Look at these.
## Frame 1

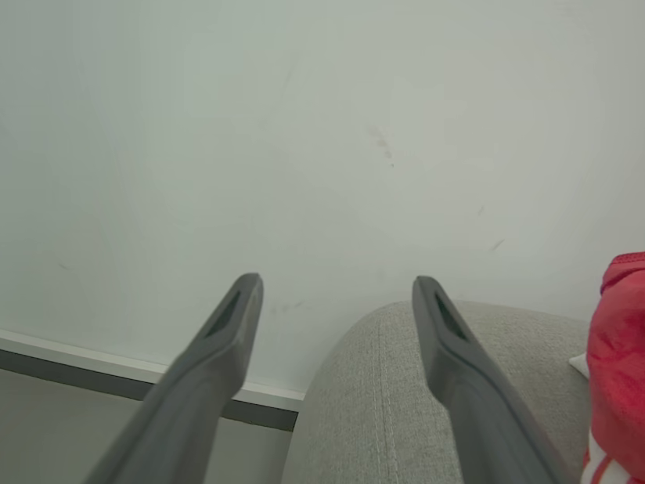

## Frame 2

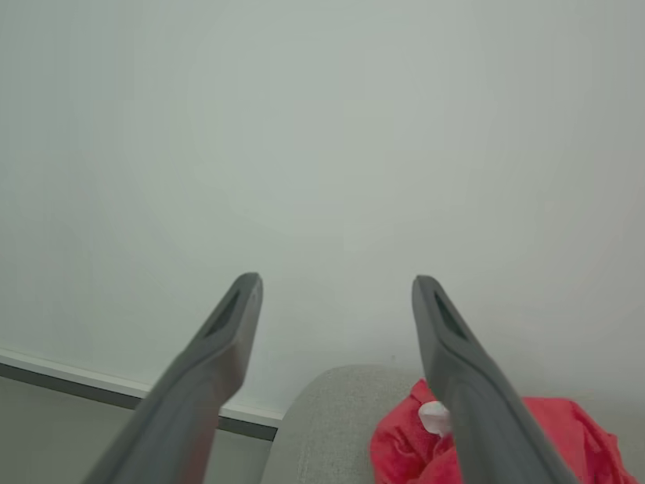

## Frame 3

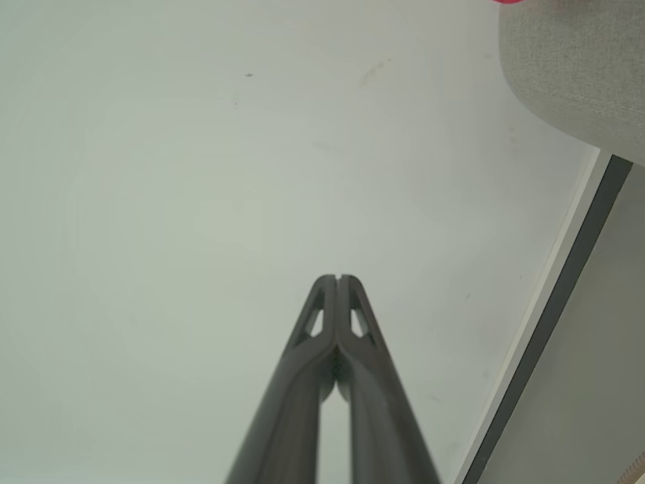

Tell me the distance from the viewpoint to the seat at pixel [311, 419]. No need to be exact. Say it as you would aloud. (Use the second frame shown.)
four hundred nineteen millimetres
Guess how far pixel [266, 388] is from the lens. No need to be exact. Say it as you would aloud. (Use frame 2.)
six hundred ninety-nine millimetres
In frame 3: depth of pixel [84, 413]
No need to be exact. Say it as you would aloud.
eight hundred twenty-two millimetres
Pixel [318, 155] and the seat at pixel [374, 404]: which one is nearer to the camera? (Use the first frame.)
the seat at pixel [374, 404]
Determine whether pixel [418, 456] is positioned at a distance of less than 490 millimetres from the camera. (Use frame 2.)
yep
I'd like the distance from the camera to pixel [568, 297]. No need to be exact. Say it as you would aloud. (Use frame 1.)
four hundred fifty-one millimetres
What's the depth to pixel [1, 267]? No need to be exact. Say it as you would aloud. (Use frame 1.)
four hundred ninety-two millimetres
